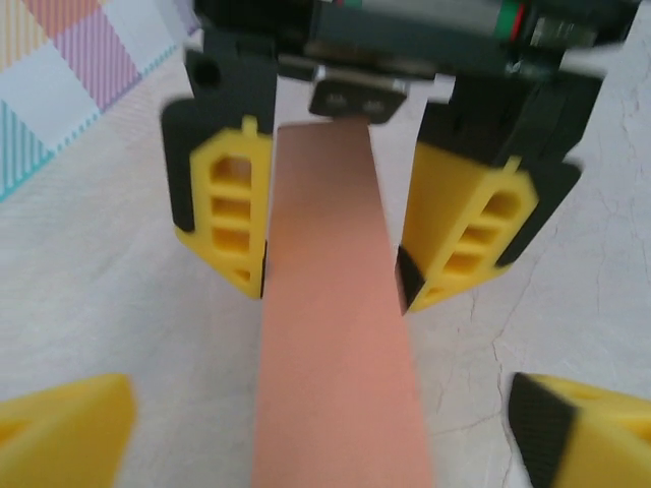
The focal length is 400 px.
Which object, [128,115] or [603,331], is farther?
[128,115]

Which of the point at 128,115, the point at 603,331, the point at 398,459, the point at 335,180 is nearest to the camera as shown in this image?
the point at 398,459

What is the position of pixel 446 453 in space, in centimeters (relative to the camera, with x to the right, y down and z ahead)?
(5.6, 9.3, 17.6)

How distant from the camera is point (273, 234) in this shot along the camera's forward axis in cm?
13.5

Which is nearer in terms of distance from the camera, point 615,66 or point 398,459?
point 398,459

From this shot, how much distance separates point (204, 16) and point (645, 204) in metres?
0.267

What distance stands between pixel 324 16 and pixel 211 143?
3.7 cm

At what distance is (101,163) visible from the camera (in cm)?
40.1

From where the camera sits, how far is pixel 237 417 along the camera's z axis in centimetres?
20.6

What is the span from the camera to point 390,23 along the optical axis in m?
0.081

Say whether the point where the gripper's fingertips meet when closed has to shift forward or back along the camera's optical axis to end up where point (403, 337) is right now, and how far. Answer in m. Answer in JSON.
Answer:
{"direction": "forward", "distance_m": 0.018}

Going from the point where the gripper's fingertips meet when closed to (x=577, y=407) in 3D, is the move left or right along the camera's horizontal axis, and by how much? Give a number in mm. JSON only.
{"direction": "right", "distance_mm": 45}

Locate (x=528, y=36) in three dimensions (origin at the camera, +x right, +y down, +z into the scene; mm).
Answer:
(45, -46, 86)

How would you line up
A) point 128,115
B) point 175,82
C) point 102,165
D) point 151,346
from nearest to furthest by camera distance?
1. point 151,346
2. point 102,165
3. point 128,115
4. point 175,82

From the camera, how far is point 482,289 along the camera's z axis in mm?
225

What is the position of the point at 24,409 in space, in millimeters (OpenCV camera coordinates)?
(-53, 30, 72)

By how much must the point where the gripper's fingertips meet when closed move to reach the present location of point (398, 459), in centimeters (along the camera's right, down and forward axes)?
(1.8, 1.5, 0.1)

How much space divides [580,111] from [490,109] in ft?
0.066

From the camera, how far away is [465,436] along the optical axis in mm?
179

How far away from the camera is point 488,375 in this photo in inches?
7.62

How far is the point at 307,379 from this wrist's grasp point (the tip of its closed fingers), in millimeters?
14

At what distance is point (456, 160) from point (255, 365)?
6.26 inches

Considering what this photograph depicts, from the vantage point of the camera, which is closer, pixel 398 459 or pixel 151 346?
pixel 398 459

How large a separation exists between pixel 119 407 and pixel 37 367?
0.717ft

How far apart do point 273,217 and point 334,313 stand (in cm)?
4.2

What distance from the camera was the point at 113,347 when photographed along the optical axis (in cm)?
25.0

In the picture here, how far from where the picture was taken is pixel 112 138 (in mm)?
428
